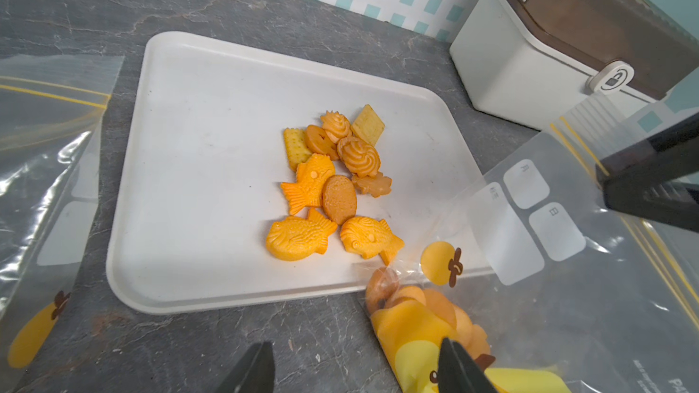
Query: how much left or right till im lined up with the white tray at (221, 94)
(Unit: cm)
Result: left 13.2 cm
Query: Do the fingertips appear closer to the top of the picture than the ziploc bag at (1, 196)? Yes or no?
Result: no
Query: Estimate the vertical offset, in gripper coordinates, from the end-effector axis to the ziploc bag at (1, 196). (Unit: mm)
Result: up 26 mm
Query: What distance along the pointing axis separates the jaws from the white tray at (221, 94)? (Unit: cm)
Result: 26.0 cm
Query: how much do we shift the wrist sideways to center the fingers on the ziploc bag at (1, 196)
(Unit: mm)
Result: left 140 mm
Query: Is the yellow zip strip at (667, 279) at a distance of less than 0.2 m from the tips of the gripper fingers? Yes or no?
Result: yes
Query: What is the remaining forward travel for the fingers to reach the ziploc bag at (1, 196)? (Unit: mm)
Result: 47 mm
